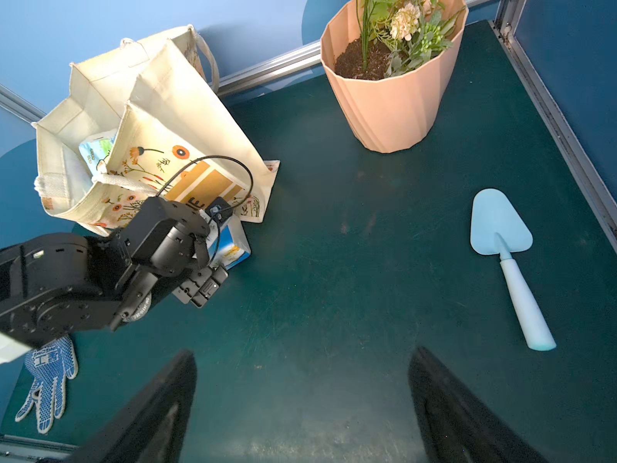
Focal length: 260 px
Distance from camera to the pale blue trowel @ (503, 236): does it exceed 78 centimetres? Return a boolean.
False
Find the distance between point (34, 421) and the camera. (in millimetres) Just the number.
524
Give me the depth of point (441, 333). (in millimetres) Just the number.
375
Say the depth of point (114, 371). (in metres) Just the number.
0.509
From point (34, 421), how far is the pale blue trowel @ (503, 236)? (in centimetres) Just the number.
92.9
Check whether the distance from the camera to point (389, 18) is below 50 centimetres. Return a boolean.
True
